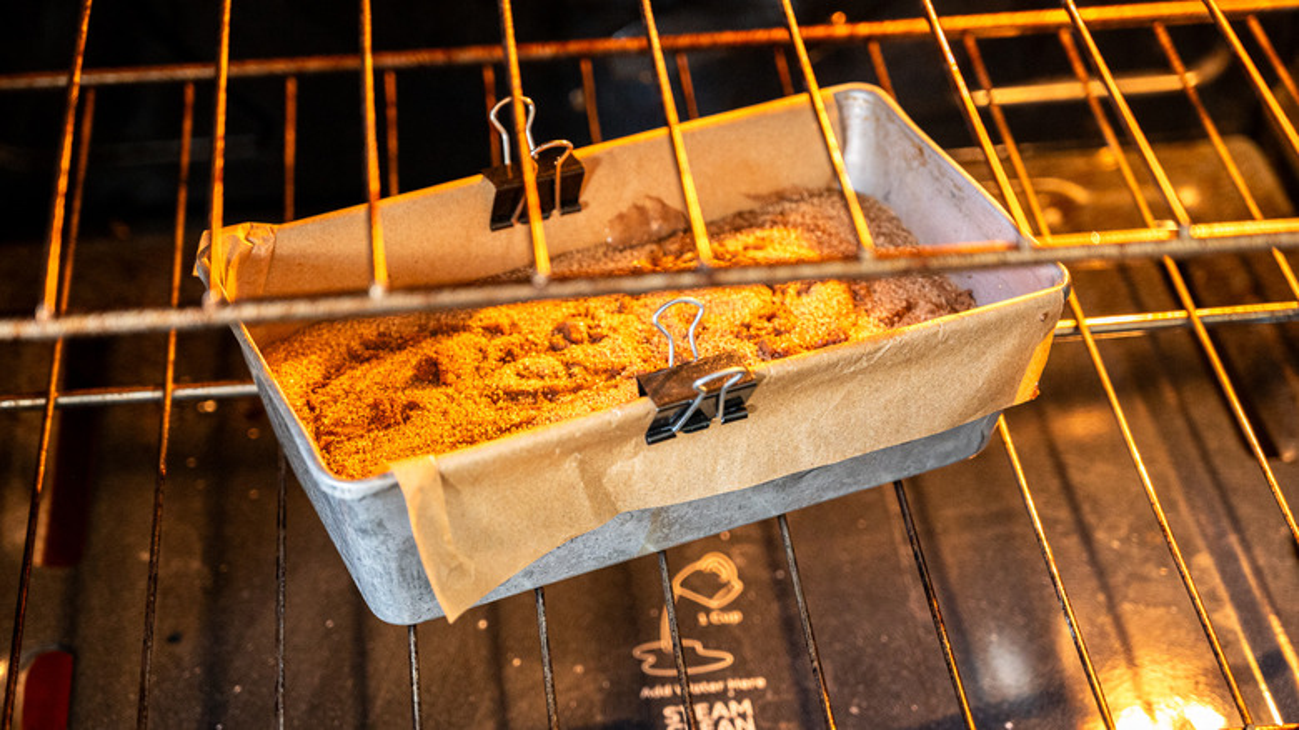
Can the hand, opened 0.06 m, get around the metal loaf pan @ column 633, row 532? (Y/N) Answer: N
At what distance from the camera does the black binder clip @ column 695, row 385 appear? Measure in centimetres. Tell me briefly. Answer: The black binder clip @ column 695, row 385 has a depth from the camera of 32.4 cm.
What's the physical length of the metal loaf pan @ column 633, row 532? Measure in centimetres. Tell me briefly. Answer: The longest visible dimension of the metal loaf pan @ column 633, row 532 is 25.5 cm.
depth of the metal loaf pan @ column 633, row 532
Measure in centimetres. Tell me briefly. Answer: Measured from the camera, the metal loaf pan @ column 633, row 532 is 37.6 cm away.
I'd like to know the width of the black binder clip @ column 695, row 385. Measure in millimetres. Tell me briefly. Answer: The estimated width of the black binder clip @ column 695, row 385 is 31 mm.
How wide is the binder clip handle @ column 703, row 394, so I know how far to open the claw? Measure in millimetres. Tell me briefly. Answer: The binder clip handle @ column 703, row 394 is approximately 14 mm in width.
